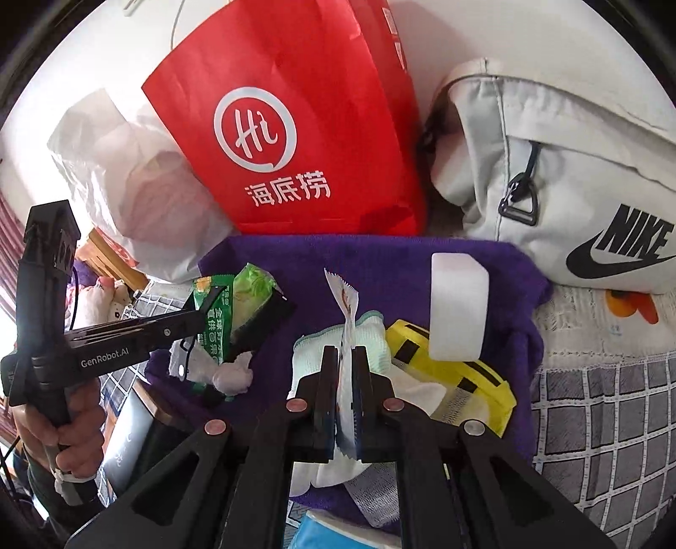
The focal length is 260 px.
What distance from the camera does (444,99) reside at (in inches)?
6.35

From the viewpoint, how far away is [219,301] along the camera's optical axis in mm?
233

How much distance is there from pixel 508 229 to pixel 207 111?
27.2cm

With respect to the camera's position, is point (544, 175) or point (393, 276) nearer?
point (544, 175)

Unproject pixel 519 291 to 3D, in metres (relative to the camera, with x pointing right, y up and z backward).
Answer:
(0.122, -0.002, -0.151)

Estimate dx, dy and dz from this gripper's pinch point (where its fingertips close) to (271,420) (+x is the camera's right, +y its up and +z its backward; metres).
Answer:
(-0.023, -0.004, 0.059)

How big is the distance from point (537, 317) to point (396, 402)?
169 millimetres

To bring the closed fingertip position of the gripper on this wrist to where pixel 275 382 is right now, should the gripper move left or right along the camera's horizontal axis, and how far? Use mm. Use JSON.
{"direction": "left", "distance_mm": 59}

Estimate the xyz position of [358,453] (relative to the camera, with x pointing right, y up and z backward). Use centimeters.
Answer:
(0.5, -5.0, -6.7)

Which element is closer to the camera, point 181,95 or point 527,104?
point 527,104

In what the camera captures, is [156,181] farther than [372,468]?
Yes

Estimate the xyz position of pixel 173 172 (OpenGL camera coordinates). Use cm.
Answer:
(-23.2, 15.7, -27.5)

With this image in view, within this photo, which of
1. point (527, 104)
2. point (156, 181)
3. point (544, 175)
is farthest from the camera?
point (156, 181)

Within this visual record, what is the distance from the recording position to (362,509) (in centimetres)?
10.2

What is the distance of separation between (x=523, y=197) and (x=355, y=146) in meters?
0.131

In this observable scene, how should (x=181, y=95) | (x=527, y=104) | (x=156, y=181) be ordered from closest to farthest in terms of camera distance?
1. (x=527, y=104)
2. (x=181, y=95)
3. (x=156, y=181)

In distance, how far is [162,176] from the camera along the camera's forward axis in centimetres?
25.5

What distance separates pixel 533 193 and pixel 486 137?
5.3 centimetres

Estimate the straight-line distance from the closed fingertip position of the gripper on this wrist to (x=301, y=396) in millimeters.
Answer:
45

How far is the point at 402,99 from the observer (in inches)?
6.45

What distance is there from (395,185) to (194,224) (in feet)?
0.842

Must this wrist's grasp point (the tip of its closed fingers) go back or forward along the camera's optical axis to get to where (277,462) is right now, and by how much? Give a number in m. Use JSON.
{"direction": "back", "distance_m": 0.075}

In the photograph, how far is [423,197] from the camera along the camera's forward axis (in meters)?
0.229

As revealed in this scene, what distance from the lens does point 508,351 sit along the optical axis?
13.9cm

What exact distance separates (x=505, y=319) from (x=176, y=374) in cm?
26.6

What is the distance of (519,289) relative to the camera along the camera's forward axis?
0.151m

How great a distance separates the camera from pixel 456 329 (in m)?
0.127
